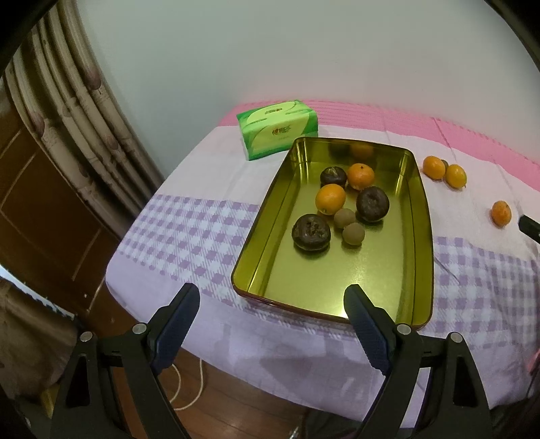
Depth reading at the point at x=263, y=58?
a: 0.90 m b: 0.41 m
b: 0.41 m
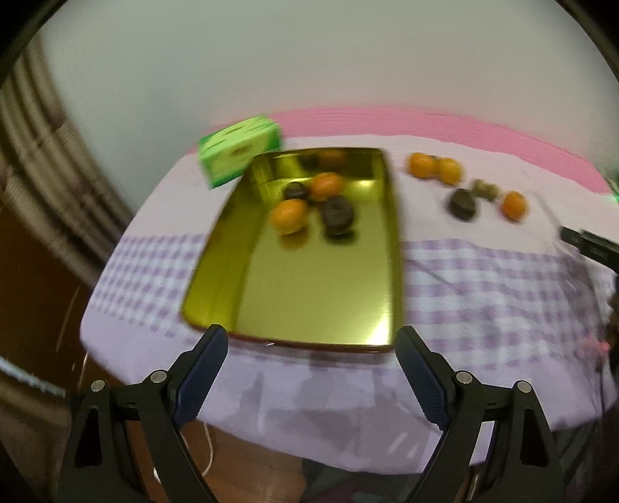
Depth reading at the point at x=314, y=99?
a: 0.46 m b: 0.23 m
a: 0.46 m
